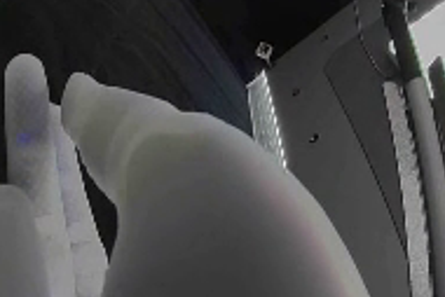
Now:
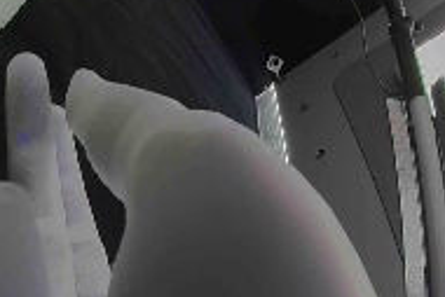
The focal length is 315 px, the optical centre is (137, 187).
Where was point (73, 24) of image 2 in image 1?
[59, 25]
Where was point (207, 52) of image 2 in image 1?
[196, 43]
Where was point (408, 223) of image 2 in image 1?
[410, 209]
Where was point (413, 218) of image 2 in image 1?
[414, 204]
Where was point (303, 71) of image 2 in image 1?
[293, 56]
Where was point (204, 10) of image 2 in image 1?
[192, 1]
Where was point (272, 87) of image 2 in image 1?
[263, 74]
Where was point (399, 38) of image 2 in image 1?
[392, 20]
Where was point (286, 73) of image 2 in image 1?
[277, 59]
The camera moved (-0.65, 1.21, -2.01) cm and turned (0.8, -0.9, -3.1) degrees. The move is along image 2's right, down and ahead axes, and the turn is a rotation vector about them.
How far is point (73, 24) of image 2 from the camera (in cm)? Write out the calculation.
In image 1: (59, 25)
Lens distortion: too large to triangulate
Estimated depth ≈ 110.4 cm
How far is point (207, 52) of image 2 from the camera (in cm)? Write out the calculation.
In image 1: (196, 43)
Lens distortion: too large to triangulate
Estimated depth ≈ 230.4 cm
